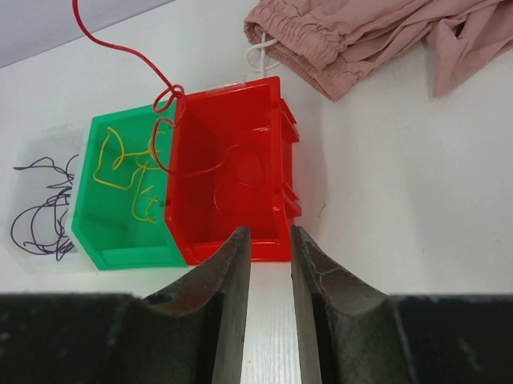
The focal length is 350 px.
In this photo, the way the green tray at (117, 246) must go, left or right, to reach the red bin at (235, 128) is right.
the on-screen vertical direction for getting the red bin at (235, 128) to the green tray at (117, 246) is down
